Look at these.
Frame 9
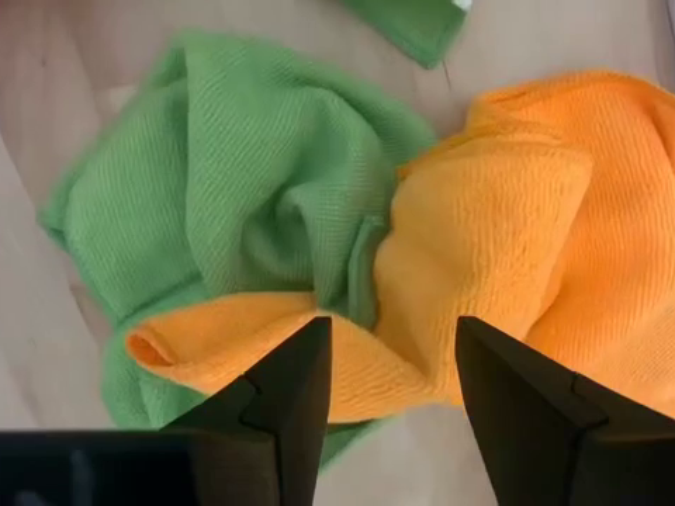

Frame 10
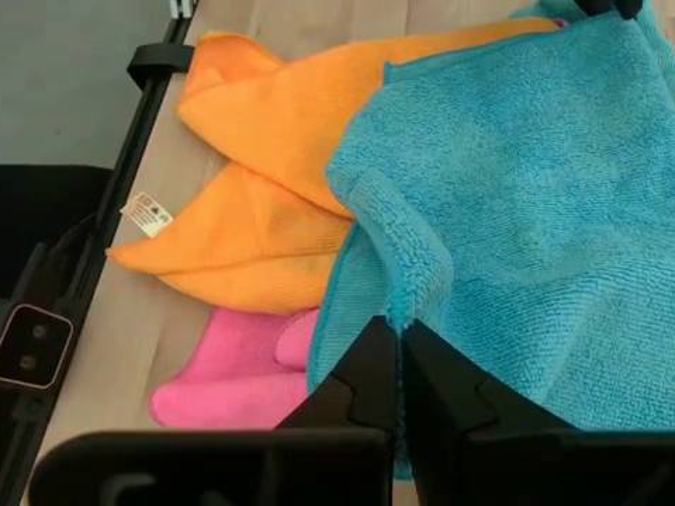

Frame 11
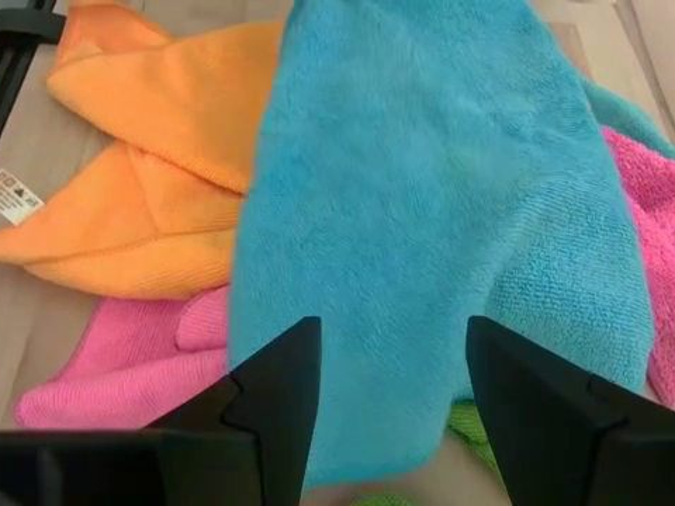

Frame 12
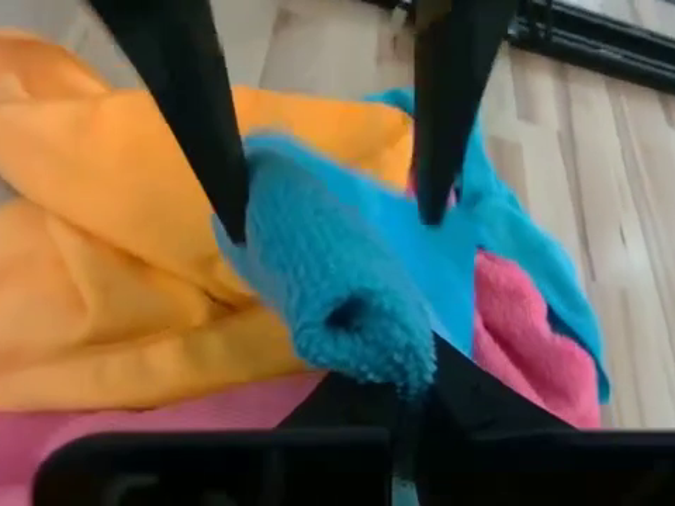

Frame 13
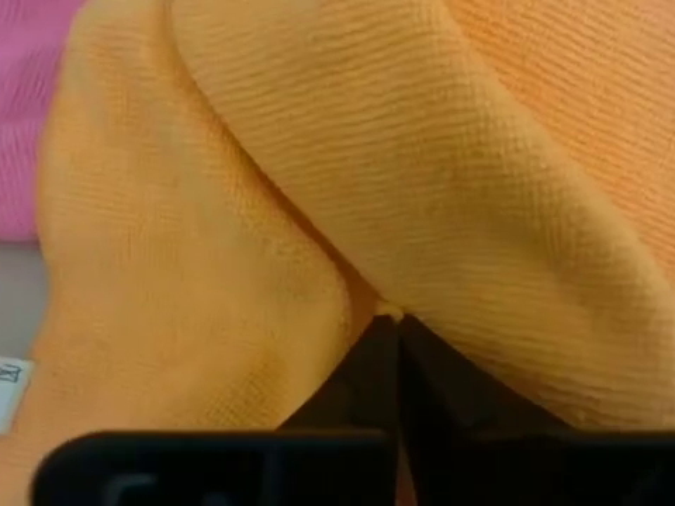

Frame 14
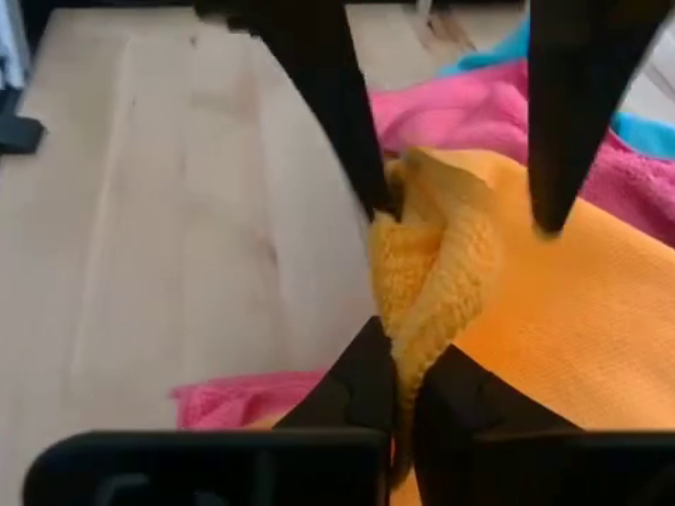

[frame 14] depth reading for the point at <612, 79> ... 10.8 cm
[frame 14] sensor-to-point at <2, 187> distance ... 26.0 cm
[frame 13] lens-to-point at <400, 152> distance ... 9.1 cm
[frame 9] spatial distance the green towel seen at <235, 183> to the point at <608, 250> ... 16.1 cm
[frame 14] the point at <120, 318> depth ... 21.5 cm
